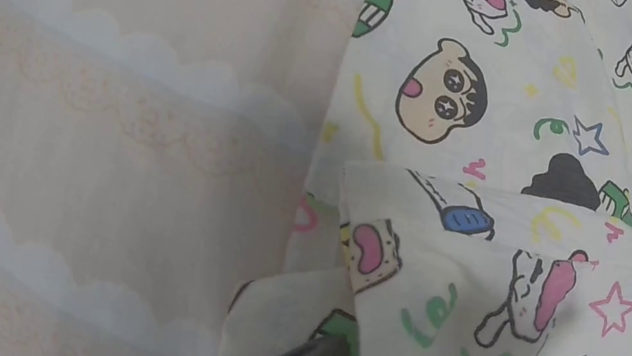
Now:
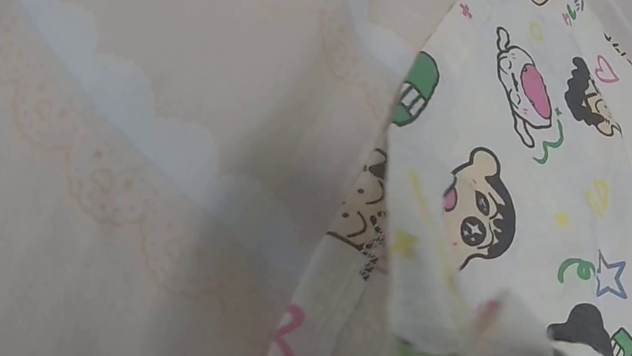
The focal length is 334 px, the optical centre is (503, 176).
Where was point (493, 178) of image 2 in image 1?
[465, 59]
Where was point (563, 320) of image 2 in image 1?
[544, 170]
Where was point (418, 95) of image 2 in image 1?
[377, 9]
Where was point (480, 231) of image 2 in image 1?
[452, 106]
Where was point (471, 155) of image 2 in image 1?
[438, 44]
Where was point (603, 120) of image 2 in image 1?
[560, 5]
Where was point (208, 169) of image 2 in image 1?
[229, 90]
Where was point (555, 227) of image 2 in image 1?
[525, 96]
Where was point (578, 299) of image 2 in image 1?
[555, 150]
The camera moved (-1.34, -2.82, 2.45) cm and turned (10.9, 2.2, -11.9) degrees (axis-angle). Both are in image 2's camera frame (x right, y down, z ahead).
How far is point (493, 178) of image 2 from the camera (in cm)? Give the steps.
Same point in image 1: (465, 59)
Lens distortion: small
Corrected for the turn = (465, 59) rotated by (-10.9, -2.2, 11.9) degrees = (472, 120)
Disparity in y = 120 - 178 = -58 px
Pixels from centre = 120 - 176 = -56 px
Depth = (focal length × move down - pixels from centre × move ahead) / disparity = (334 × (-2.82) - (-56) × 2.45) / (-58) = (-941.88 - (-137.2)) / (-58) = -804.68 / (-58) = 13.9 cm
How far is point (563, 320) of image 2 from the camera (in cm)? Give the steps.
Same point in image 1: (544, 170)
Lens distortion: too large to triangulate
Depth ≈ 12.7 cm
